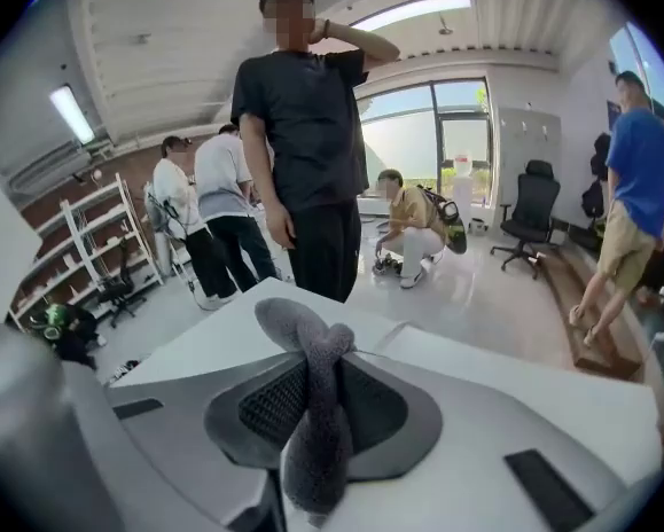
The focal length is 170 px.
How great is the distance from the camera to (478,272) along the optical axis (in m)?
1.508

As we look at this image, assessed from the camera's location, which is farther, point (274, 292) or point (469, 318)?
point (469, 318)

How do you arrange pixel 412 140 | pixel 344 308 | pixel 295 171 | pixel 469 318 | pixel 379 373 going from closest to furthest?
pixel 379 373
pixel 344 308
pixel 295 171
pixel 469 318
pixel 412 140

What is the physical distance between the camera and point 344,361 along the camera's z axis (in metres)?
0.091

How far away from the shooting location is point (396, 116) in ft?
8.454

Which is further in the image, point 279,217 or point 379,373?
point 279,217

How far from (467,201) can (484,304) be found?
1.671m

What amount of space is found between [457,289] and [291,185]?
160.1cm

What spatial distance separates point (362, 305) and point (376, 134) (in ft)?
11.176

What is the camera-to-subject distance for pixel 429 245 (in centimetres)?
134.8

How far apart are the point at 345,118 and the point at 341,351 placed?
66.1 centimetres

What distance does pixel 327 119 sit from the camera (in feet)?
1.477

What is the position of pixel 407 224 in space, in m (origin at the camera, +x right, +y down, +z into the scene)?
(0.634, -0.350, 1.373)

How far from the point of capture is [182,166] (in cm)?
239.2

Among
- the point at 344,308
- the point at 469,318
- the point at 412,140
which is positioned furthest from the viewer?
the point at 412,140

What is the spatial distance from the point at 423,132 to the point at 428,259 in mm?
2444

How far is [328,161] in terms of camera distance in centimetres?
49.5

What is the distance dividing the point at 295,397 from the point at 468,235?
3.037 metres

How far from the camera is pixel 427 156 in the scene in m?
2.632

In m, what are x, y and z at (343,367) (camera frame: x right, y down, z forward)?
(0.007, 0.058, 0.091)

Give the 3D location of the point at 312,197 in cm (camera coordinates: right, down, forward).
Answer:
(-6.0, -21.2, 51.7)

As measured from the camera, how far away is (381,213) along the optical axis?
3.369 meters

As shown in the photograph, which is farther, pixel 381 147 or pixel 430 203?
pixel 381 147
